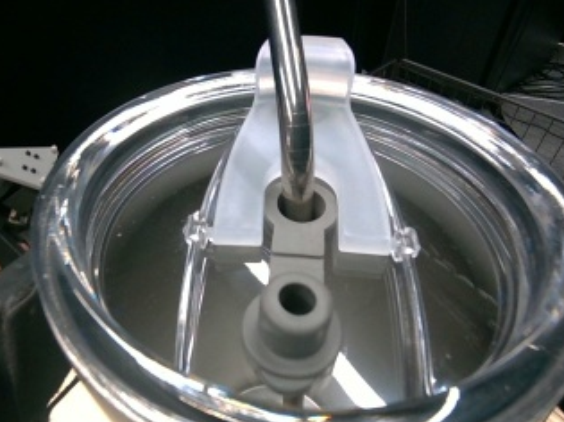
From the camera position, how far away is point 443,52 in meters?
1.427

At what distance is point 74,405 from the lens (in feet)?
0.995

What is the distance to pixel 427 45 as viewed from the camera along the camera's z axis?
140.6cm

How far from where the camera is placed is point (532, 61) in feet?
5.517

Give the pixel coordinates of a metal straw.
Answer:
[287,95]

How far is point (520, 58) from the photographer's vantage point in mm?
1555

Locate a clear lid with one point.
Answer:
[144, 158]

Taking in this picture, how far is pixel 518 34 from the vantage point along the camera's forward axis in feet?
4.592

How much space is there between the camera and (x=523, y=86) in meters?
1.755

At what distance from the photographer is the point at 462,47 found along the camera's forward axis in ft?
4.642
